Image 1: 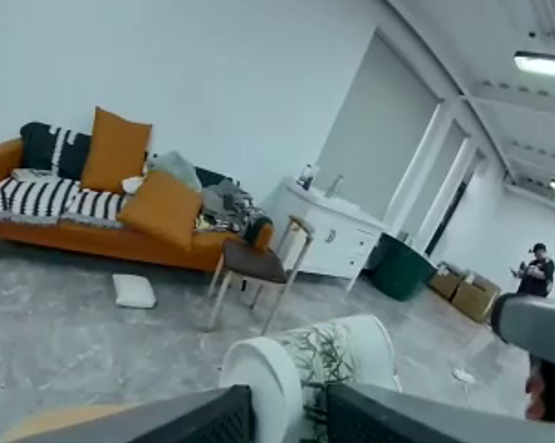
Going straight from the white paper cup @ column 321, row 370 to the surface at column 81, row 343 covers 1.28 m.
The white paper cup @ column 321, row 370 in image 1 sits 0.10 m from the camera.
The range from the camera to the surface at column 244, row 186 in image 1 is 2.30 m.
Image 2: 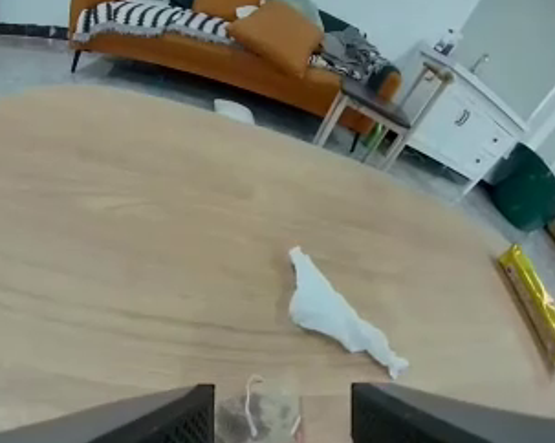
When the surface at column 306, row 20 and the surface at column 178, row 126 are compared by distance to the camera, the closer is the surface at column 178, row 126.
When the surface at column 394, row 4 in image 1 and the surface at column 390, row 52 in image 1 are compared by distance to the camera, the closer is the surface at column 394, row 4 in image 1.
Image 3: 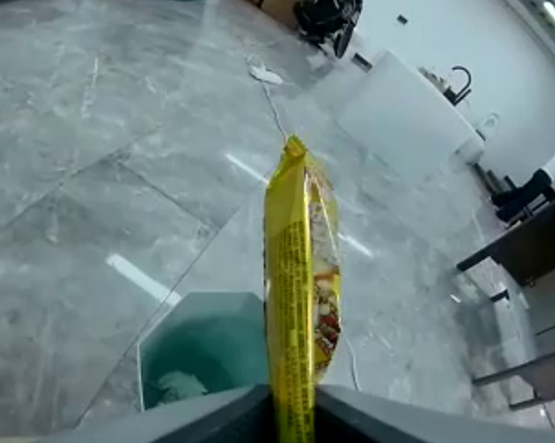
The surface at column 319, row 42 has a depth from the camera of 3.30 m.
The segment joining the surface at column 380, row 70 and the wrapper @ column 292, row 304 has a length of 1.81 m.
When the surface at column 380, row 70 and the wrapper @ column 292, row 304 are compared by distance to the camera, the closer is the wrapper @ column 292, row 304.
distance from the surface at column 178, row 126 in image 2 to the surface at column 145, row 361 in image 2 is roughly 0.26 m
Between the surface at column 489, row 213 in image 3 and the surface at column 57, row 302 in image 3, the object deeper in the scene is the surface at column 489, row 213 in image 3.
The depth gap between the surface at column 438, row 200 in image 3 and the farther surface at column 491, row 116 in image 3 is 2.06 m.
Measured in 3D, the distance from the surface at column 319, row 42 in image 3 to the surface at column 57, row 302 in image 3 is 3.91 m.
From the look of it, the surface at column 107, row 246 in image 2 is 0.17 m from the camera.
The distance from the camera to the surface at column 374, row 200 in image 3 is 1.40 m.
